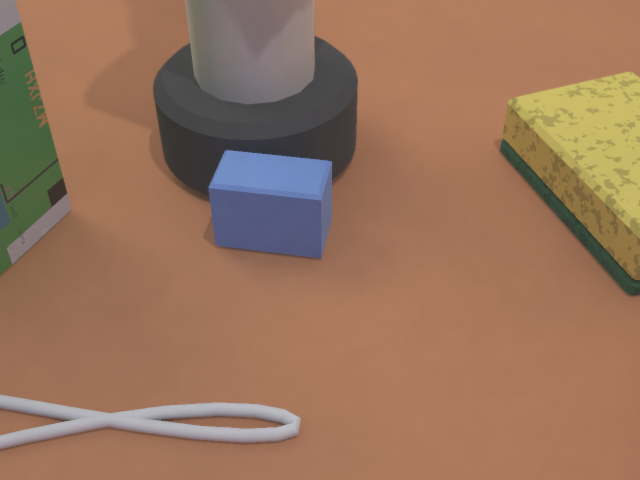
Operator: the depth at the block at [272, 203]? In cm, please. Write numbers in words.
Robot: twenty-seven centimetres
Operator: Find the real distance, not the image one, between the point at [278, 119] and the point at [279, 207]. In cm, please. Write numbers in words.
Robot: three centimetres
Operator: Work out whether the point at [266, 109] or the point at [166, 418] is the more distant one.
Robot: the point at [266, 109]
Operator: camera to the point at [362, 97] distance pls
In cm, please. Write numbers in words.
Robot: thirty-six centimetres
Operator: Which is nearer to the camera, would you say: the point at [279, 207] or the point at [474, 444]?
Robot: the point at [474, 444]
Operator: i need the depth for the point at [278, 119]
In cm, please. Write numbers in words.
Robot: twenty-eight centimetres
